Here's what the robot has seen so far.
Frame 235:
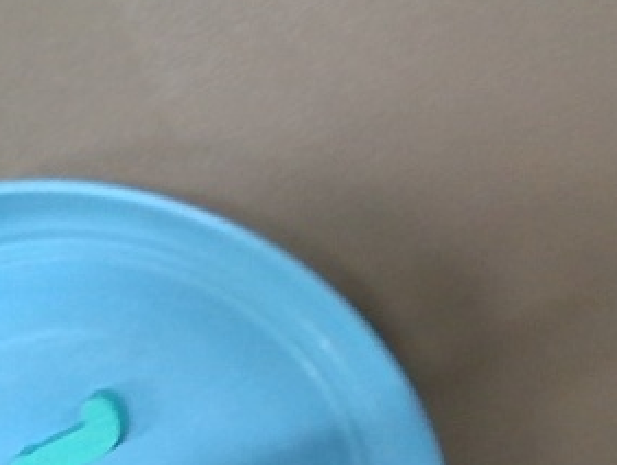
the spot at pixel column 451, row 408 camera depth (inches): 9.2
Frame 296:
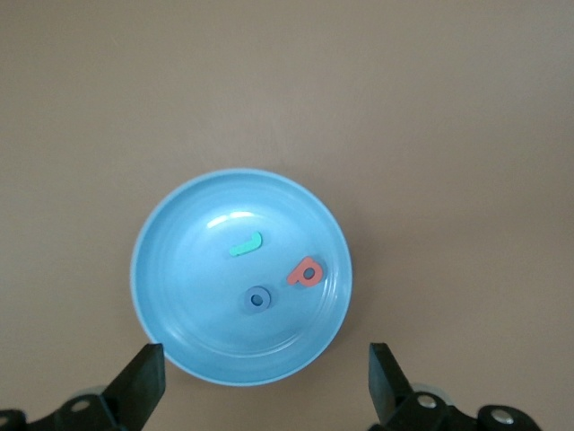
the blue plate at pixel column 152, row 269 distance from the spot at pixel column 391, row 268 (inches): 8.9
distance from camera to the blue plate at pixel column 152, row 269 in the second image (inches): 12.4
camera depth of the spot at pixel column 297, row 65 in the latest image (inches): 12.8
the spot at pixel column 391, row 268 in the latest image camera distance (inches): 13.4
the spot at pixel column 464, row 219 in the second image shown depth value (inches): 13.4
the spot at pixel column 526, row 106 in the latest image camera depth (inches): 13.2
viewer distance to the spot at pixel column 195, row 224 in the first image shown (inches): 7.9
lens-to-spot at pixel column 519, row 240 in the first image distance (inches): 9.0
